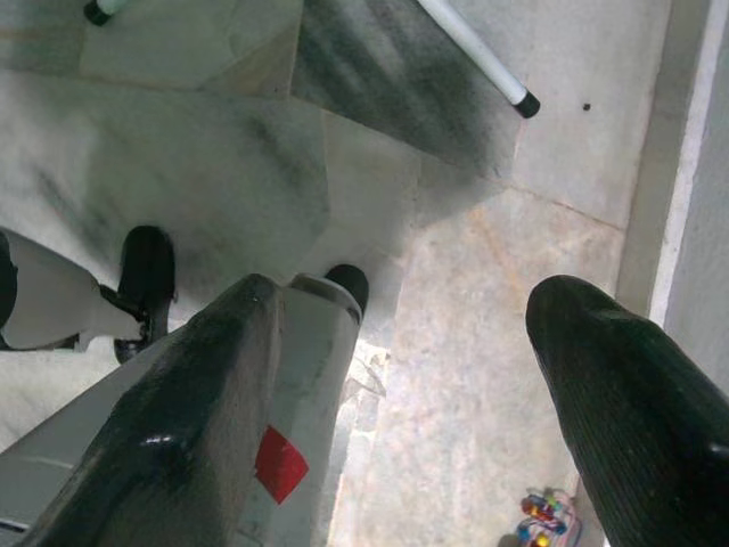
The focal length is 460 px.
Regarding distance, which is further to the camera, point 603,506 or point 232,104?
point 232,104

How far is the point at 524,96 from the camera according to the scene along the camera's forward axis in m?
0.600

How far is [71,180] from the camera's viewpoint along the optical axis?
63.8cm

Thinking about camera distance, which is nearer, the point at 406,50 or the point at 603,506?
the point at 603,506

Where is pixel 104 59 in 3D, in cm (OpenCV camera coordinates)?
(-35.6, -28.5, 62.8)

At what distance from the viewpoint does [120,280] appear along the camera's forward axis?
1.990 ft

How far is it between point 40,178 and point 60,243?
94mm

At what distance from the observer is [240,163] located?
0.634m

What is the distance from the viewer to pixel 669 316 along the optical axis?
1.809 feet

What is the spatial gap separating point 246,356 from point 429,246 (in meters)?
0.577

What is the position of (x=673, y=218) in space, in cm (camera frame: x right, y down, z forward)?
(38.2, -6.0, 56.1)

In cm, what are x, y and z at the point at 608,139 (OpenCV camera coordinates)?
(33.8, -17.5, 62.8)

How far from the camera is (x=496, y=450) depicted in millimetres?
641

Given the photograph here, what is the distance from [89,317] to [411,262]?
39.0cm

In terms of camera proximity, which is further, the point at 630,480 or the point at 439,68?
the point at 439,68

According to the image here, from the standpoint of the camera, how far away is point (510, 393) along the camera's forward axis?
63.9cm

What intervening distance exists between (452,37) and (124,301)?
1.633 feet

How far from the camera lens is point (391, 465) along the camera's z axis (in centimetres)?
64.9

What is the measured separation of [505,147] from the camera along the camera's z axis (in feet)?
2.069

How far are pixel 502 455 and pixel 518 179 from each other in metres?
0.385

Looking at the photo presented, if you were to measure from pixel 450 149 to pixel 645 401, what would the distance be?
0.604 metres
